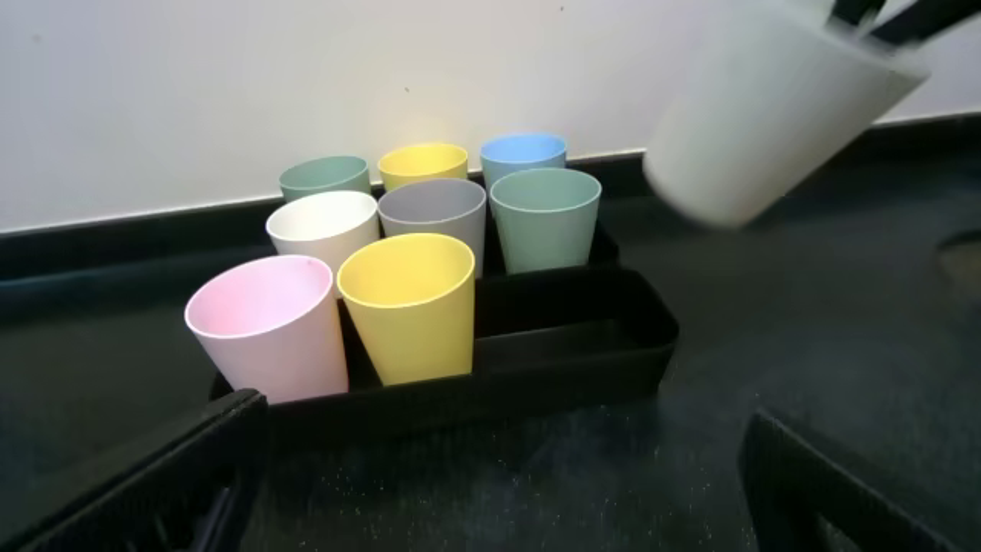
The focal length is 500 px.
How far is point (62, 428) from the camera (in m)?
0.311
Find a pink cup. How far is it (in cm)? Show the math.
Pixel: (261, 315)
Endpoints: (254, 260), (274, 402)
Apparent size = √((274 - 254)² + (402 - 260)²) = 143 px
True size ≈ 8.5 cm
Depth = focal length × true size / apparent size = 500 × 8.5 / 143 = 29.7 cm
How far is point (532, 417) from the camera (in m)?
0.288
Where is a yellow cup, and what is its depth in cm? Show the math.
Pixel: (406, 275)
Endpoints: (400, 235), (421, 379)
Apparent size = √((421 - 400)² + (379 - 235)²) = 146 px
True size ≈ 8.6 cm
Depth = focal length × true size / apparent size = 500 × 8.6 / 146 = 29.5 cm
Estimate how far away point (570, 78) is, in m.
0.459
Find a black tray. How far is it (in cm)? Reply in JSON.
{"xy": [577, 327], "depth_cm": 35.0}
